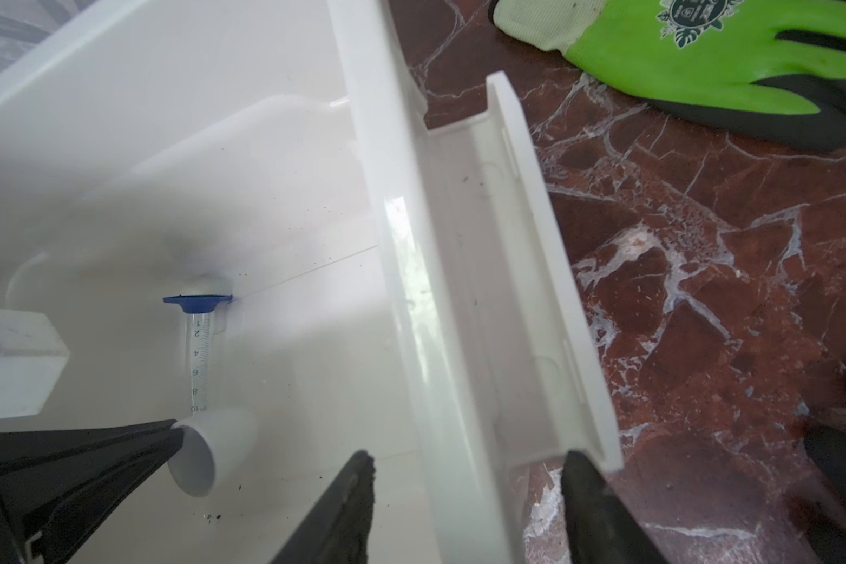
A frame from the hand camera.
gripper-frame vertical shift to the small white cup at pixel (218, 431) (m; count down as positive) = 0.103
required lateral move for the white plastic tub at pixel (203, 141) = left
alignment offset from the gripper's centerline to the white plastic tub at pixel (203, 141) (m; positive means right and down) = (-0.122, -0.056)
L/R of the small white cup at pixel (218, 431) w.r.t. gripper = left
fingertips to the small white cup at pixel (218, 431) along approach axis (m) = 0.097
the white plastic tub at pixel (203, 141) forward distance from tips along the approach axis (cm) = 12.1
